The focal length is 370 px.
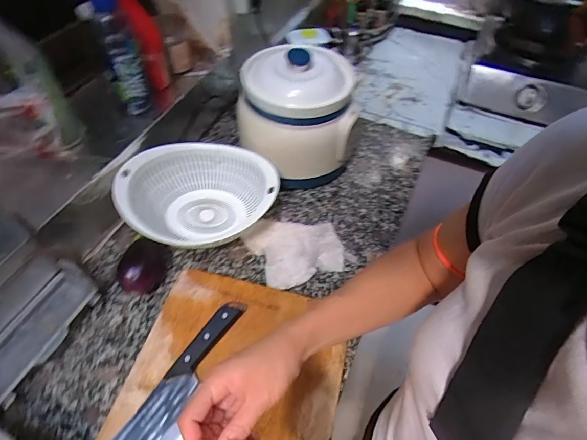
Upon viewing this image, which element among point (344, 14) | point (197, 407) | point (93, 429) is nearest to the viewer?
point (197, 407)

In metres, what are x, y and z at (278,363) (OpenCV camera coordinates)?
(-0.013, 0.123, 0.317)

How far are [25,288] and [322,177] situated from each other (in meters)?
0.555

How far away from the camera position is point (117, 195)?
62.1 cm

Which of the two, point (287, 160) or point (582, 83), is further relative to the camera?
point (582, 83)

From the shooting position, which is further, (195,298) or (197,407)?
(195,298)

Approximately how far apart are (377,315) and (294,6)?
1.057 metres

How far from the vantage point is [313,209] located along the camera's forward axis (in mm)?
742

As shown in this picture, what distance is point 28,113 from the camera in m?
0.538

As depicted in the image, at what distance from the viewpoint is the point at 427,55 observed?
1134mm

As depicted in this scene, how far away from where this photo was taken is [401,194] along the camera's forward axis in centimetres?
77.3

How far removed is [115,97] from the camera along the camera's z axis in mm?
732

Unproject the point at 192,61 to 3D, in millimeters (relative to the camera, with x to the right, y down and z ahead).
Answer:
(-219, -341, 795)

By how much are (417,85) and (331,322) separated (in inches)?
34.15

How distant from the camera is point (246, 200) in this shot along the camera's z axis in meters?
0.716

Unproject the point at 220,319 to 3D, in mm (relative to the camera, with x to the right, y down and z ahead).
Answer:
(-111, 151, 562)

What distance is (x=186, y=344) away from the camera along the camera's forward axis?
0.552 metres

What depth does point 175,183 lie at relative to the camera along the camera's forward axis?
742mm

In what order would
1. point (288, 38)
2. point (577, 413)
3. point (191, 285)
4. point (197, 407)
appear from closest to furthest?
1. point (577, 413)
2. point (197, 407)
3. point (191, 285)
4. point (288, 38)

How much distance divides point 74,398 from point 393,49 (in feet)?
3.838

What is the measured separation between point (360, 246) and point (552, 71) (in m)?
0.681

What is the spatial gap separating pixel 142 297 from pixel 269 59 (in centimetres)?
47.5

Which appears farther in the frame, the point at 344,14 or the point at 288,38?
the point at 344,14
